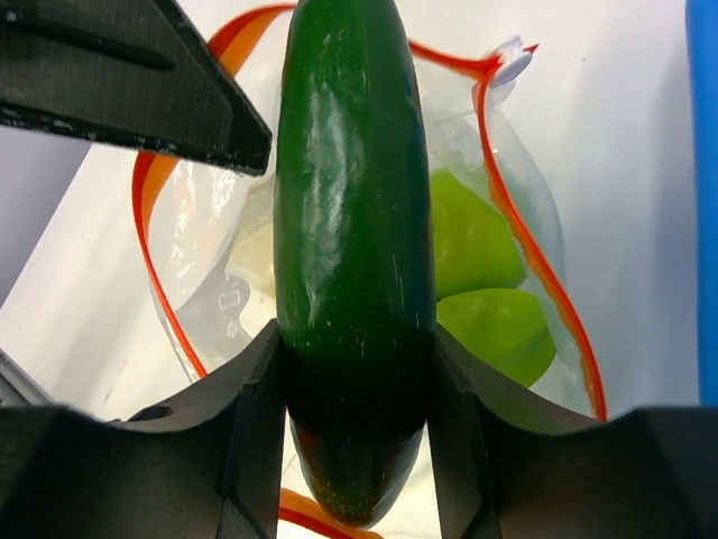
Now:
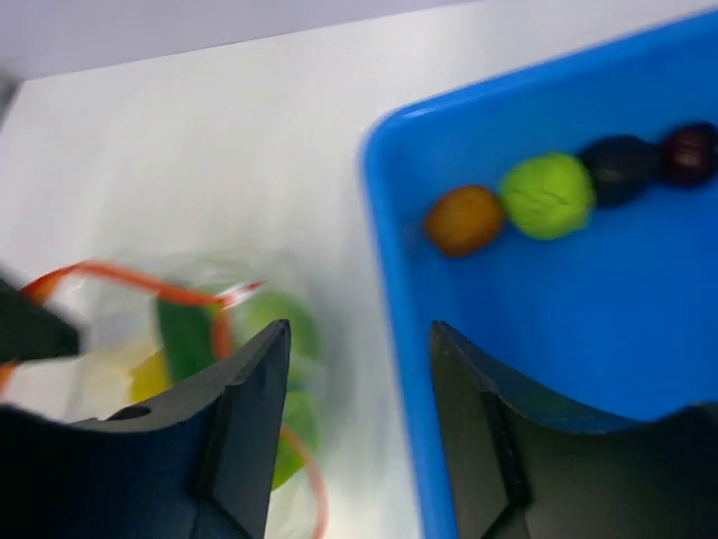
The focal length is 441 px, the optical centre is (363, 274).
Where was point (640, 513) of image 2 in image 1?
on the gripper
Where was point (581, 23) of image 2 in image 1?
out of view
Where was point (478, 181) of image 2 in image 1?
out of view
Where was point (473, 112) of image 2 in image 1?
out of view
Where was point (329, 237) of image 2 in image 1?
[546, 137]
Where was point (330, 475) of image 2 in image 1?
hidden
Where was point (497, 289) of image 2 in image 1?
out of view
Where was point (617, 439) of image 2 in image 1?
on the gripper
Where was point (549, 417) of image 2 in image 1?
on the gripper
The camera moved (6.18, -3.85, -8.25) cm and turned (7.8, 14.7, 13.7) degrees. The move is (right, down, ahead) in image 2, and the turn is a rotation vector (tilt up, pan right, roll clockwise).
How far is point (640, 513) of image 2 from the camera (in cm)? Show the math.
In image 1: it moves with the camera, so can't triangulate
Estimated depth ≈ 4.3 cm
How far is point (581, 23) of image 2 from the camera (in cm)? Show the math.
In image 1: out of view, so can't triangulate
Estimated depth ≈ 45.5 cm
